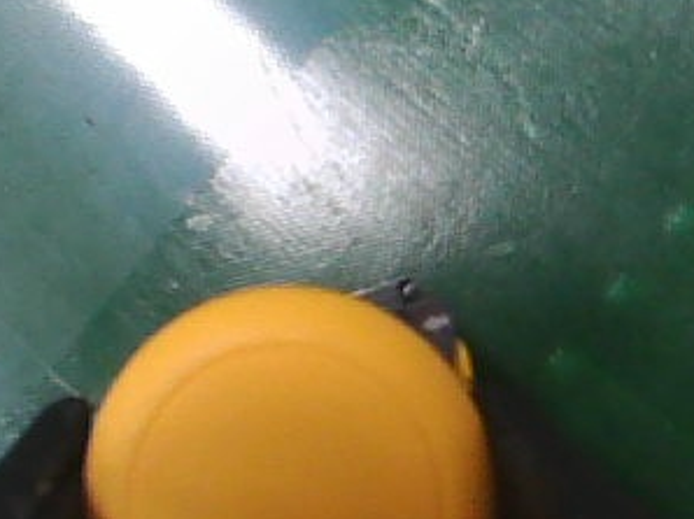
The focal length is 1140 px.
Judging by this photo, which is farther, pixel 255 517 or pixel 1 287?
pixel 1 287

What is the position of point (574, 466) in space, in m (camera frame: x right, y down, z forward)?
(0.019, 0.017, 0.098)

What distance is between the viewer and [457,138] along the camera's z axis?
0.615 ft

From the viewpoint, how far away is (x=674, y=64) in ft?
0.609

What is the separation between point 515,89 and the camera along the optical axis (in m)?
0.187

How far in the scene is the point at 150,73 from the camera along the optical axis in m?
0.190

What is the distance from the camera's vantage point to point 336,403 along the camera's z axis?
0.099 meters

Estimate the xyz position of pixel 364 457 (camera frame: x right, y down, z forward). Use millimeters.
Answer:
(1, 17, 98)

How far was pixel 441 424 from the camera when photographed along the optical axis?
100 millimetres

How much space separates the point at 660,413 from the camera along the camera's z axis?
18.6 centimetres

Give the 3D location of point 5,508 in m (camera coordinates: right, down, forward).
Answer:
(-0.027, 0.019, 0.090)

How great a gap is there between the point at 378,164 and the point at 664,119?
4.6 cm

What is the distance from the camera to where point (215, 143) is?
19.0cm

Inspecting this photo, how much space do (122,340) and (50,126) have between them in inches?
1.50

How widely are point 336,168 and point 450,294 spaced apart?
0.090ft

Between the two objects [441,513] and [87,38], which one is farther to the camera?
[87,38]

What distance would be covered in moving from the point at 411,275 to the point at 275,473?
93 millimetres

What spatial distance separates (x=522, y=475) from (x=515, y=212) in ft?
0.310

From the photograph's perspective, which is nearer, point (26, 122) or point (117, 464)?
point (117, 464)

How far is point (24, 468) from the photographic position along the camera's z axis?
0.096m

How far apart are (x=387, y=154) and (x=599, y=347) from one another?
45 millimetres
